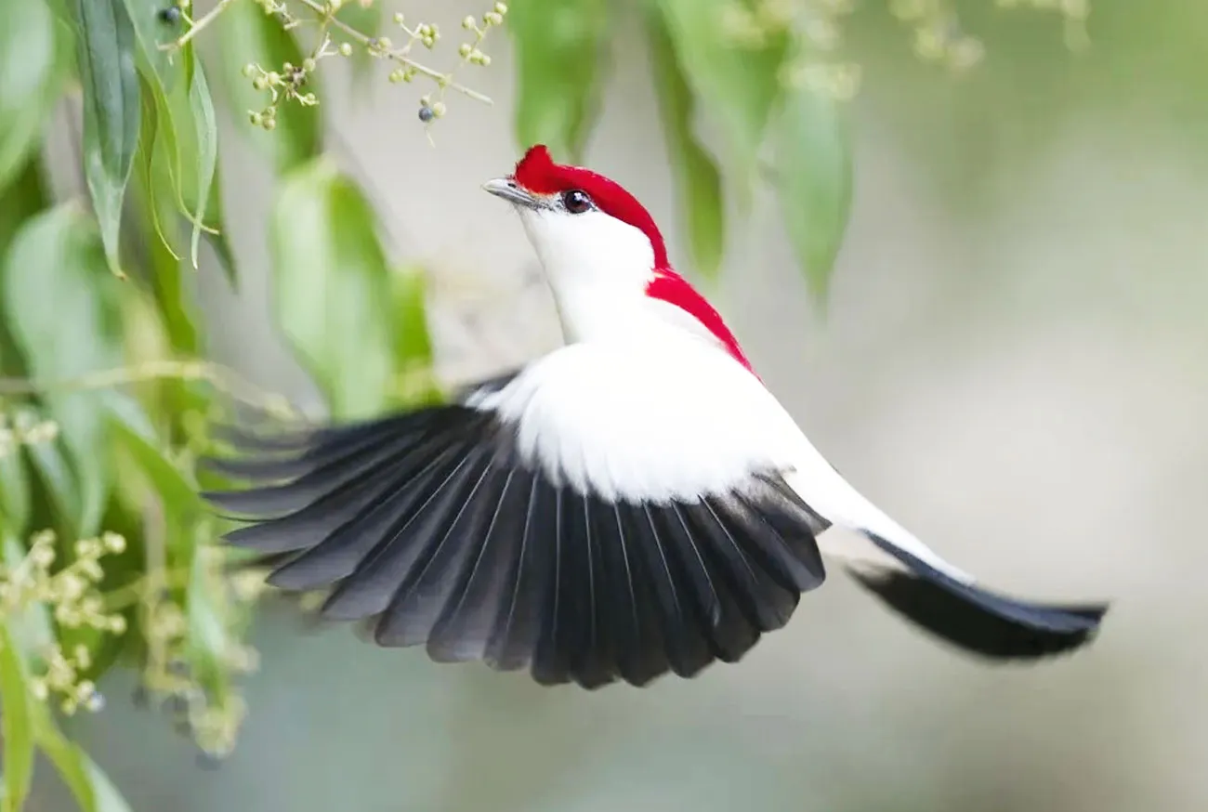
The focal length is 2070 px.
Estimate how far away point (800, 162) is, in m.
0.450
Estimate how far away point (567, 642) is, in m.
0.377
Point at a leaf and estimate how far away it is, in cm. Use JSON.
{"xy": [688, 155], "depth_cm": 46.2}
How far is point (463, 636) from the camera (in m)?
0.374
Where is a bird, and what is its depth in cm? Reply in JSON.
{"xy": [595, 491], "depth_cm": 37.5}
